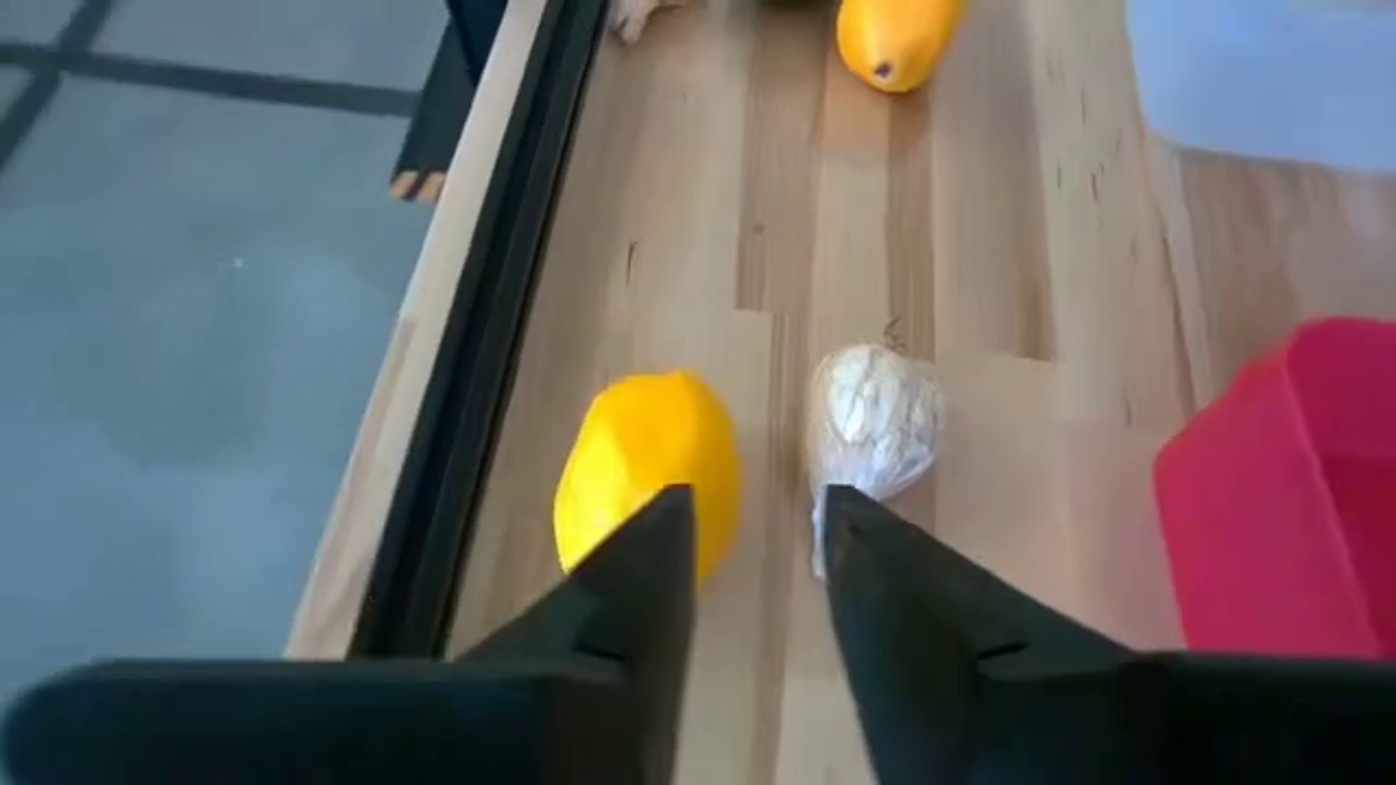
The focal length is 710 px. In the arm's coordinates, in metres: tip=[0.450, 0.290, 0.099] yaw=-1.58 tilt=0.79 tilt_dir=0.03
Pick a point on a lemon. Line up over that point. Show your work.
Lemon: pixel (644, 472)
Where the gripper would land: (752, 618)
Gap right in the picture ~ -0.027 m
Gap up in the picture ~ 0.030 m
Picture right, in the arm's axes = (cos(yaw), sin(yaw)) = (cos(-1.58), sin(-1.58)) = (-0.009, -1.000)
Picture up, in the arm's axes = (-sin(yaw), cos(yaw)) = (1.000, -0.009)
Move = gap right * picture right + gap up * picture up = -0.027 * (-0.009, -1.000) + 0.030 * (1.000, -0.009) = (0.030, 0.027) m
Goal = tip + move = (0.450, 0.290) + (0.030, 0.027) = (0.480, 0.317) m
Length of the move = sqrt(0.030**2 + 0.027**2) = 0.040 m
Lined up to begin with (within 0.02 m)? 0.040 >= 0.02, so no
